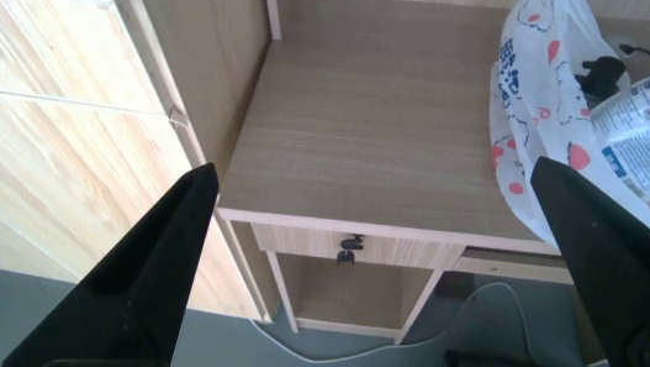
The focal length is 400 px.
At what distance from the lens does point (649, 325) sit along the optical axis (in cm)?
7.9

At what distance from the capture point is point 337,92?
0.591 m

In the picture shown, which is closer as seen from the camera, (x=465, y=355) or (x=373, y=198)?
(x=373, y=198)

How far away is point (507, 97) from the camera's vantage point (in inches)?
19.28

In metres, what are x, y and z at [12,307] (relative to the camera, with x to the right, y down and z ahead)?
(-0.856, 0.339, 1.138)

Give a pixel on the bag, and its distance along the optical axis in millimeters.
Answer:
(533,122), 449 millimeters

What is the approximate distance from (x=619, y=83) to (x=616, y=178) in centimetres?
17.6

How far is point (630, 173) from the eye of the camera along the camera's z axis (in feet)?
1.317

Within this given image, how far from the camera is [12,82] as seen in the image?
41.9cm

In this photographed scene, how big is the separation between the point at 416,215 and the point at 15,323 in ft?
3.878

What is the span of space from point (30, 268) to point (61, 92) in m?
0.821

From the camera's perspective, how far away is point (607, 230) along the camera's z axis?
92mm

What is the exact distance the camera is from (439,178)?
19.80 inches

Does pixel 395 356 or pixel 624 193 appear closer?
pixel 624 193

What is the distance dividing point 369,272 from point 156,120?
73.0cm

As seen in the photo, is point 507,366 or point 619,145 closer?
point 619,145

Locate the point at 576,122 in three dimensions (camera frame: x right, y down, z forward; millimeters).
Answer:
(246, -59, 400)

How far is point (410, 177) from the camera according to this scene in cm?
50.4
